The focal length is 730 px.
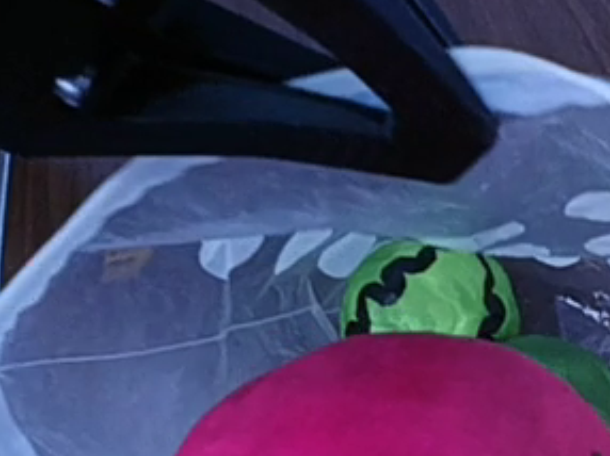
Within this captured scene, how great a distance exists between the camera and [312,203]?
0.503ft

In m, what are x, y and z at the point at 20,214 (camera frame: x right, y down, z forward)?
(-0.197, -0.011, 0.475)

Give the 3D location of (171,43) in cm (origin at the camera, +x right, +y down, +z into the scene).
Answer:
(-2.3, -3.1, 11.9)

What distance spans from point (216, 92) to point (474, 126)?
0.135 feet

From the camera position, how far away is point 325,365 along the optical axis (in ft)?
0.301

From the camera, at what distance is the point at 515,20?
44.8 cm

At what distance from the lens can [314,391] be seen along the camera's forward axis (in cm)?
8.6

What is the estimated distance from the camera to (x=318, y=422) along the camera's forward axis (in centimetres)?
8.0

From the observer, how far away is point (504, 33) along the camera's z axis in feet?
1.456

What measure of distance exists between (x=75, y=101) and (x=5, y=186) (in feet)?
1.400

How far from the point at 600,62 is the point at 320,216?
1.074 feet

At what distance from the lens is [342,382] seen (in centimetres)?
8.6

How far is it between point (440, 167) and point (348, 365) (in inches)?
1.60

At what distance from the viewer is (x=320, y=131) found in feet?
0.370

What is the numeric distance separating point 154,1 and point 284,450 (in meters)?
0.075

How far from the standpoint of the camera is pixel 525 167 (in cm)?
12.4

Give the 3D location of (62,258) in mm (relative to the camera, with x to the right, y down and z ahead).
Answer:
(-51, 6, 148)
